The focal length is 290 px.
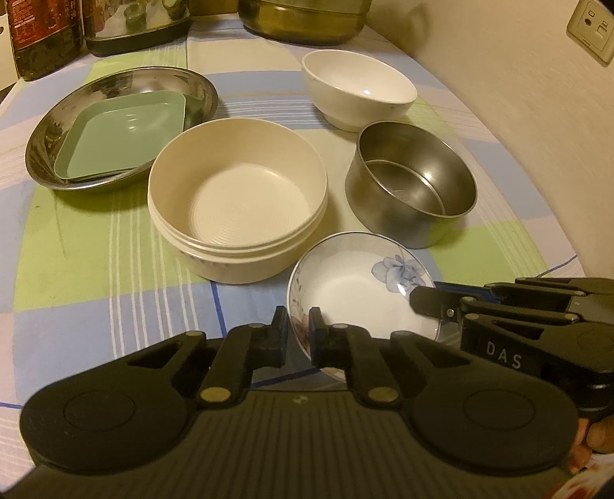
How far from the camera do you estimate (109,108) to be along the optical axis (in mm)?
260

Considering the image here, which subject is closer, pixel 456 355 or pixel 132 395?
pixel 132 395

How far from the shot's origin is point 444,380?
0.196 feet

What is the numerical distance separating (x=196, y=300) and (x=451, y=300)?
16.4cm

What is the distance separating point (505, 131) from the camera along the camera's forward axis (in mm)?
370

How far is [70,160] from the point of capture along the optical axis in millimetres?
214

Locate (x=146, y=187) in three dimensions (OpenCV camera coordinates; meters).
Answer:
(-0.132, -0.048, 0.218)

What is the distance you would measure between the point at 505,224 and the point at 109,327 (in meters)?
0.392

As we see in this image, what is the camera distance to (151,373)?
0.063 metres

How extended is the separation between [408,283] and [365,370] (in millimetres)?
133

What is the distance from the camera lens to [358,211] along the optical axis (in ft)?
0.750

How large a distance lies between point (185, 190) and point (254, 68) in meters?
0.257

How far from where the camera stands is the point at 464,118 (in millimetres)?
388

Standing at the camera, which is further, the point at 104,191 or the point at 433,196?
the point at 433,196

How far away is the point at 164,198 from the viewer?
6.93 inches

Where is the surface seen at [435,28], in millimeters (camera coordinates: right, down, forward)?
(285, -451, 422)

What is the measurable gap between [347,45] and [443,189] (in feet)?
1.329

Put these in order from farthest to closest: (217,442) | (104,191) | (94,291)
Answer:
1. (104,191)
2. (94,291)
3. (217,442)

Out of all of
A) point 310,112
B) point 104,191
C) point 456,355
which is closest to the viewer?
point 456,355

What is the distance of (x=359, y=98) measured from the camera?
227 millimetres

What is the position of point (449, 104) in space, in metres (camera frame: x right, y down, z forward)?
(0.261, -0.241, 0.406)

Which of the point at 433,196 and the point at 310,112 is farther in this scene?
the point at 310,112

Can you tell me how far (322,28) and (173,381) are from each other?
1.733 feet
